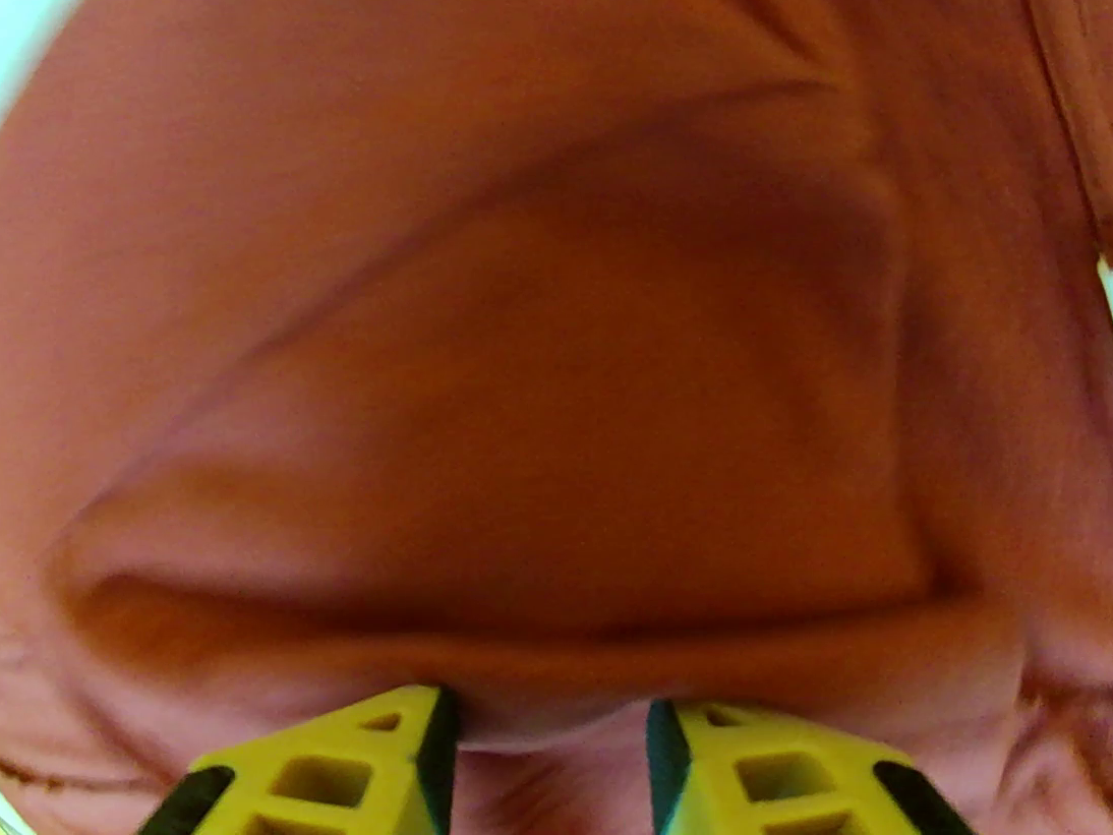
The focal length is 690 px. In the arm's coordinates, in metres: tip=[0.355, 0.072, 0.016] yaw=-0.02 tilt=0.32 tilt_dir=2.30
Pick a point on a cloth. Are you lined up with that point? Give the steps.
Cloth: at (530, 257)
Spot straight below the gripper: (548, 688)
Offset right in the picture ≈ -0.004 m
Offset up in the picture ≈ 0.059 m
Picture right, in the arm's axes = (cos(yaw), sin(yaw)) = (cos(-0.02), sin(-0.02)) = (1.000, -0.020)
Picture up, in the arm's axes = (-sin(yaw), cos(yaw)) = (0.020, 1.000)
Move = offset right × picture right + offset up × picture up = -0.004 × (1.000, -0.020) + 0.059 × (0.020, 1.000) = (-0.003, 0.059) m
Target = tip + move = (0.355, 0.072) + (-0.003, 0.059) = (0.352, 0.131) m
Length of the move = √((-0.003)² + 0.059²) = 0.059 m
Lined up (within 0.02 m)? 0.059 ≥ 0.02, so no
